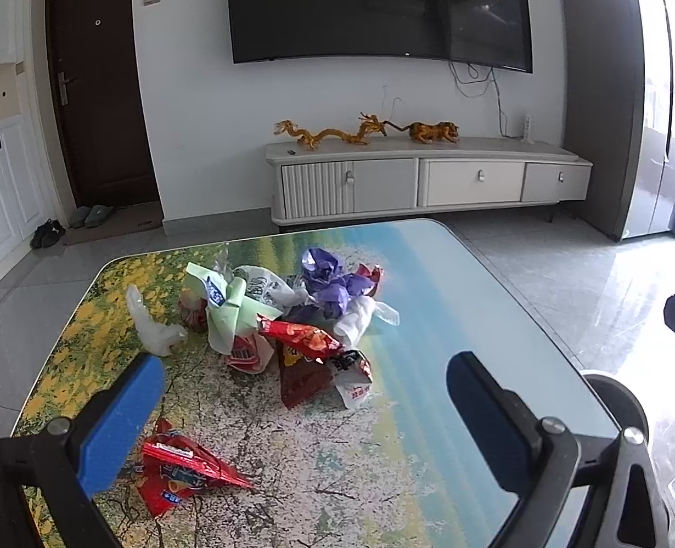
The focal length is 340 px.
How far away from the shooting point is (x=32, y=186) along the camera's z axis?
154.4 cm

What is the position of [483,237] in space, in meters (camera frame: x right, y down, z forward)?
(0.710, -0.166, 1.524)

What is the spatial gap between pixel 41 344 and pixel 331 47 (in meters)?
1.772

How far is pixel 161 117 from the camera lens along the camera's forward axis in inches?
52.34

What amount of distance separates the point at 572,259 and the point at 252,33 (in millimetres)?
1783

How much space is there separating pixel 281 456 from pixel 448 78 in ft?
5.849

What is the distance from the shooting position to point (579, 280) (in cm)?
120.3

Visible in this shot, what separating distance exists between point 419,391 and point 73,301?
153.9cm

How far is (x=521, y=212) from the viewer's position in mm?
1782

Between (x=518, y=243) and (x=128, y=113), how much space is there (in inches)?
96.86

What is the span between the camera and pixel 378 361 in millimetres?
314

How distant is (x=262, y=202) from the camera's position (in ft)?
5.323

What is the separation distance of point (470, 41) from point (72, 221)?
276.1 centimetres

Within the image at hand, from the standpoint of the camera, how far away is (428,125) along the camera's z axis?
146.4cm

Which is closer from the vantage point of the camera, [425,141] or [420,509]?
[420,509]

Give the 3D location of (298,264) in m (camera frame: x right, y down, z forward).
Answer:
(-0.054, -0.013, 0.467)

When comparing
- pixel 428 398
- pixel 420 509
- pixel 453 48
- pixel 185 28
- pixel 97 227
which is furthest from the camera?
pixel 97 227

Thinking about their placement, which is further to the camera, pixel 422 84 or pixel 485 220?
pixel 485 220

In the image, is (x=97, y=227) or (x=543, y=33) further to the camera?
(x=97, y=227)

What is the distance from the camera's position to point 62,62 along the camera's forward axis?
1.417m

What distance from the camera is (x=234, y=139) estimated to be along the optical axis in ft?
4.707

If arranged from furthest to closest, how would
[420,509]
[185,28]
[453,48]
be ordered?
[453,48], [185,28], [420,509]

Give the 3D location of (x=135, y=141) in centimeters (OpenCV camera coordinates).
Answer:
(-134.8, -88.4, 184.2)
